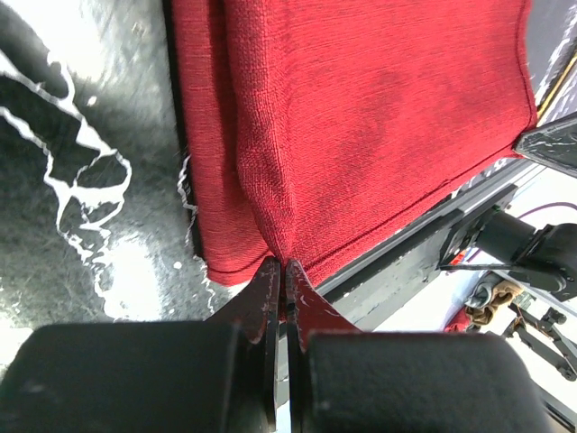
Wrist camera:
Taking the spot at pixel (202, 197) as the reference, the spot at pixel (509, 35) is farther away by 10.6 cm.
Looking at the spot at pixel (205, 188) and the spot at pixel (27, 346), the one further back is the spot at pixel (205, 188).
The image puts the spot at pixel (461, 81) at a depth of 23.3 cm.
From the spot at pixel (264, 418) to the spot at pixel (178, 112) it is 10.5 cm.
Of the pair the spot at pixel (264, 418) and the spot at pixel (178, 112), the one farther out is the spot at pixel (178, 112).
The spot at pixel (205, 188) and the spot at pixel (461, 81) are 19.1 cm apart.
